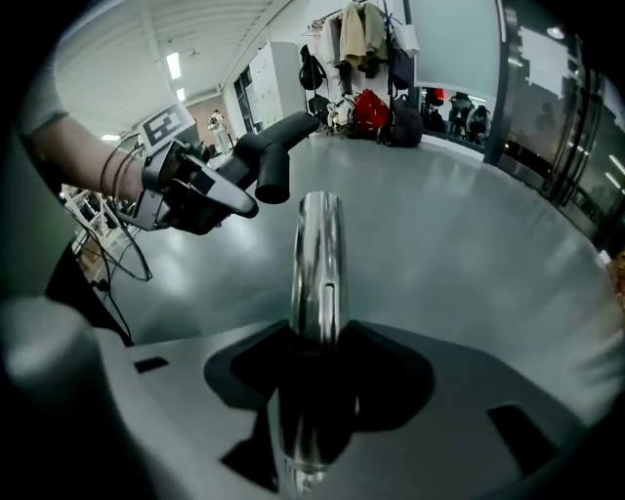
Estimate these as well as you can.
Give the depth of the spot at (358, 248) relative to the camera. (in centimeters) Roughly 33.1 centimeters.
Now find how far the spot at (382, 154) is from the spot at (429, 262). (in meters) Straight line: 0.893 meters.
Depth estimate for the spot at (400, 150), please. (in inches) Roughly 36.5 inches.
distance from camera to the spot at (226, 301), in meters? Depth: 0.272 meters.
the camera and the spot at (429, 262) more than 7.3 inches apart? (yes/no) yes
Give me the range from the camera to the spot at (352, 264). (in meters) The spot at (352, 264) sits about 0.303 meters away.
